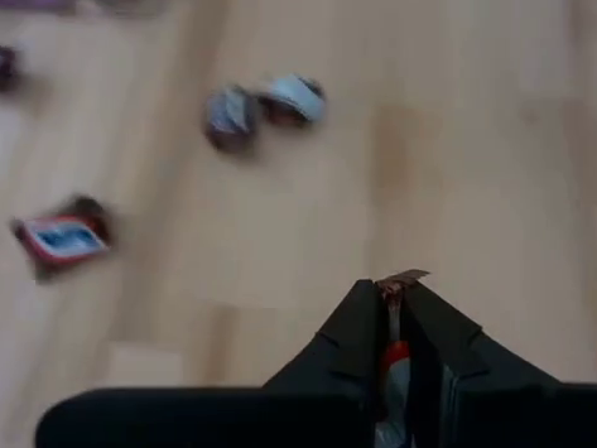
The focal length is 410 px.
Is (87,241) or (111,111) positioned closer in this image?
(87,241)

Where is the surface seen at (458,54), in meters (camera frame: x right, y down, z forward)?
(0.112, -0.118, 0.274)

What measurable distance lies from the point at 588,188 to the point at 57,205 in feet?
1.06

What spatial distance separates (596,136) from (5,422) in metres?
0.38

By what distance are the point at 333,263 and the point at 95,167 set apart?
6.21 inches

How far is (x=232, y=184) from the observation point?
0.830ft

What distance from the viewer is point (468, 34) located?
280mm

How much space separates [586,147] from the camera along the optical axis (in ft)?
0.80

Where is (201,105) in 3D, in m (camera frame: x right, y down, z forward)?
(-0.062, -0.077, 0.274)

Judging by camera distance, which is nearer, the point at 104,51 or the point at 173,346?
the point at 173,346

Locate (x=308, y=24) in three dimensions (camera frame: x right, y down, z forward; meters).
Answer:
(0.008, -0.141, 0.291)

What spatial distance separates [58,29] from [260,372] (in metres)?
0.27

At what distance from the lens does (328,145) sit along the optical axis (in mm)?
258

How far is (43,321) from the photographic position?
23.3cm

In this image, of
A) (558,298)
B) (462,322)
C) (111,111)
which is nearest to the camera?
(462,322)

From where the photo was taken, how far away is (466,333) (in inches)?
2.76

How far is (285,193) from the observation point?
24.9 centimetres

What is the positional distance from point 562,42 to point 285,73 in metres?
0.20

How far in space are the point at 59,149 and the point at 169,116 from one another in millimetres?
69

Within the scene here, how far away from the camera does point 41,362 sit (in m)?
0.23

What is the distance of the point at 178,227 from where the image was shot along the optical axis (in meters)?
0.25

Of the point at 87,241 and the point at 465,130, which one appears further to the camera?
the point at 465,130

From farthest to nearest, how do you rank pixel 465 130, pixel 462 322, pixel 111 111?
pixel 111 111, pixel 465 130, pixel 462 322
